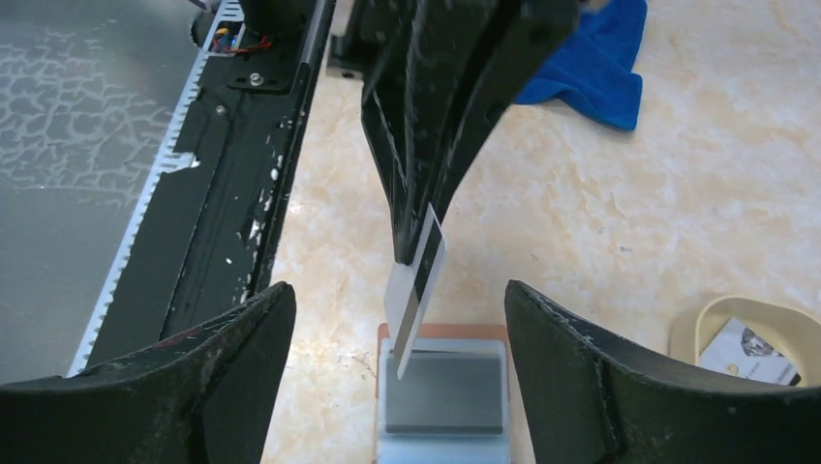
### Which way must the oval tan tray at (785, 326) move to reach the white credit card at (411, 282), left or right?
Left

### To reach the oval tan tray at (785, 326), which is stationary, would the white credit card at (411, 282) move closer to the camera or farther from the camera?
Farther

